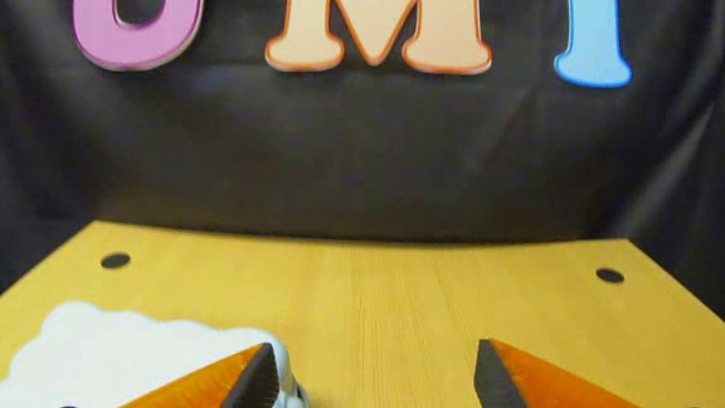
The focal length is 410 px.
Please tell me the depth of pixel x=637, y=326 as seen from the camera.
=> 45.5 centimetres from the camera.
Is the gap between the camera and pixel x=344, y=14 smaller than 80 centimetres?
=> Yes.
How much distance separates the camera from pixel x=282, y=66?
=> 57.9 centimetres, roughly.
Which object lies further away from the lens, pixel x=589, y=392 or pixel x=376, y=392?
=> Pixel x=376, y=392 is the farther one.
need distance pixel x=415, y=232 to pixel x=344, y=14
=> approx 44.5 centimetres
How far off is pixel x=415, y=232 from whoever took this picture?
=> That's 73.3 centimetres.
